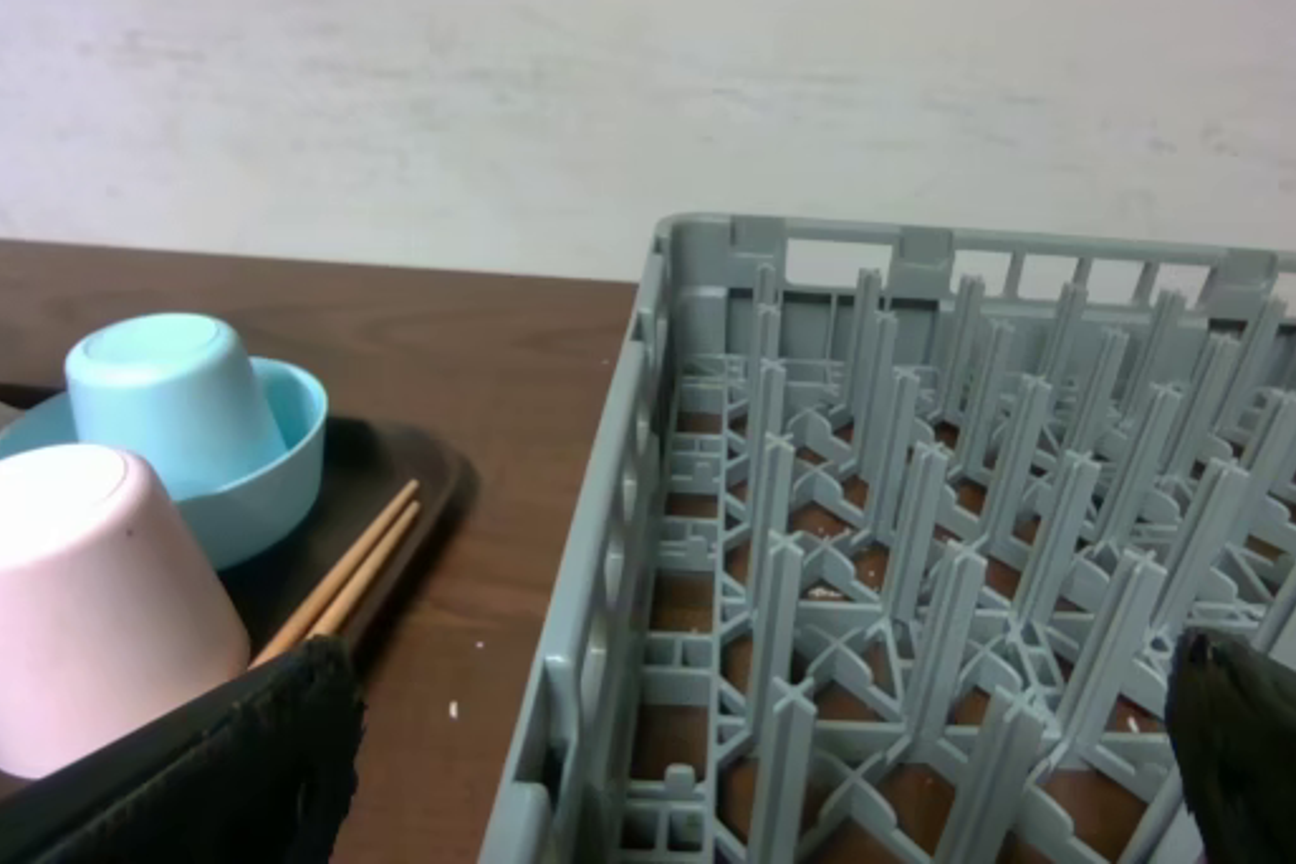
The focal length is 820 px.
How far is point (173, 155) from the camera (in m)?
0.557
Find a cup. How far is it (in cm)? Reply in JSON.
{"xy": [165, 392], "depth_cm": 29.2}
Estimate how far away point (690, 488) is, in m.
0.376
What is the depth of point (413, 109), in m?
0.536
